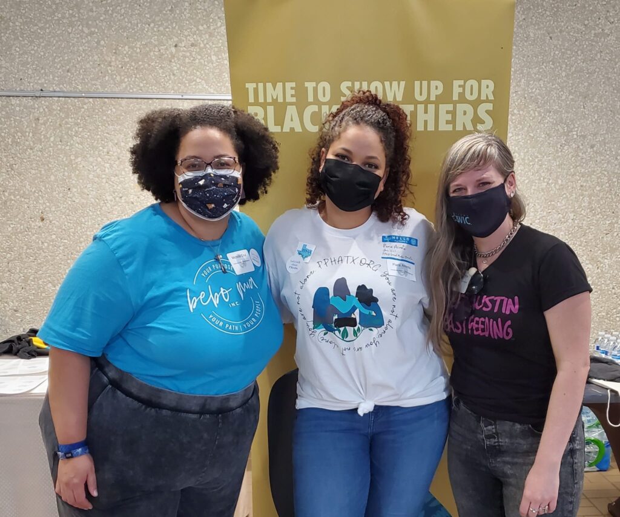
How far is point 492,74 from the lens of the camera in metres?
1.66

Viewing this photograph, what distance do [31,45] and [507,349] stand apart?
2.78 metres

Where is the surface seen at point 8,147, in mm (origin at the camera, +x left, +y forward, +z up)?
(1673, 2475, 614)

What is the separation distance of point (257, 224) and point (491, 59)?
1071 mm

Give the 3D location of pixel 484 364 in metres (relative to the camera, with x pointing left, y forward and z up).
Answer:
(-0.49, 1.25, -0.30)

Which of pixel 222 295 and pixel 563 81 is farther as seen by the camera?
pixel 563 81

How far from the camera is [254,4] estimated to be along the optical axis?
1.63 metres

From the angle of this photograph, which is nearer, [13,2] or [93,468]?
[93,468]

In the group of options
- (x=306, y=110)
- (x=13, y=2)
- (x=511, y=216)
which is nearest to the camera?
(x=511, y=216)

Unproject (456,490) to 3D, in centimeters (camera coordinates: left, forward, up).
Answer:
(-44, 134, -70)

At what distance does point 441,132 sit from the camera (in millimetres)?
1706

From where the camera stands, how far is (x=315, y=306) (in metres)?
1.34

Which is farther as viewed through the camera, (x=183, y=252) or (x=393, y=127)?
(x=393, y=127)

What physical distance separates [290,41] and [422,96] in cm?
53

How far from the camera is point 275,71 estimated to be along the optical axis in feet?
5.48

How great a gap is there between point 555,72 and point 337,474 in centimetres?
250

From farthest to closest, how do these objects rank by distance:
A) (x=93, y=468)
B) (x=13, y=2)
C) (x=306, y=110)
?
(x=13, y=2), (x=306, y=110), (x=93, y=468)

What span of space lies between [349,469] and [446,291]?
0.61 m

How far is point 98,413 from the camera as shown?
3.66 ft

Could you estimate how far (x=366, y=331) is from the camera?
4.31 feet

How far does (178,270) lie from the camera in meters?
1.15

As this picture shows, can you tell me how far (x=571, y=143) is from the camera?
2.62 m

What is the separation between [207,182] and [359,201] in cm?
46
